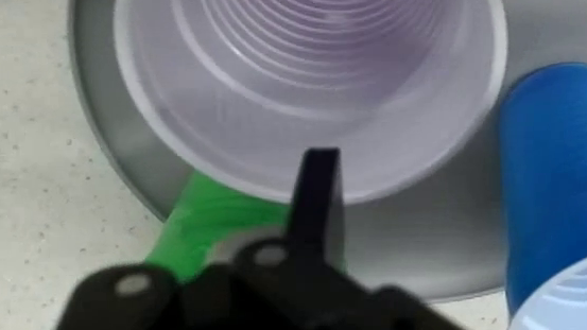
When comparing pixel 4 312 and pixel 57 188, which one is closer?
pixel 57 188

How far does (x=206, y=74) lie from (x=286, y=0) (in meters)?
0.09

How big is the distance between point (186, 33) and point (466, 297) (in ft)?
0.78

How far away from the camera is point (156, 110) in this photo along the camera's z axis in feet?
0.65

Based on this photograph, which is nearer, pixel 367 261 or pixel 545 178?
pixel 545 178

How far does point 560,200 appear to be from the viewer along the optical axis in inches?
9.60

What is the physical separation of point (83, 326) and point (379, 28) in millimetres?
225

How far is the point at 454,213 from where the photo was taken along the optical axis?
1.215 ft

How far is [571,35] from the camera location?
1.000ft

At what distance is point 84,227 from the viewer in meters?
0.40

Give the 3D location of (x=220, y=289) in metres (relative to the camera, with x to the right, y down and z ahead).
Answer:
(-0.010, 0.018, 0.118)

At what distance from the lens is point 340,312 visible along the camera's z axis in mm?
98

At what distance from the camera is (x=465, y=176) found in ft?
1.17

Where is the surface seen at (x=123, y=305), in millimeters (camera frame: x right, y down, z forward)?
(-22, 18, 108)

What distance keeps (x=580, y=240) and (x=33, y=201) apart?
0.27 meters

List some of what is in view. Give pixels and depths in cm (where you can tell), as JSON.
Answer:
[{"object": "green cup", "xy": [196, 225], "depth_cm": 27.5}, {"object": "magenta cup", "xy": [314, 32]}]

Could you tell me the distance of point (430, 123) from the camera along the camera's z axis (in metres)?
0.21

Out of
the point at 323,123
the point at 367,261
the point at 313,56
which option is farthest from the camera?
the point at 367,261
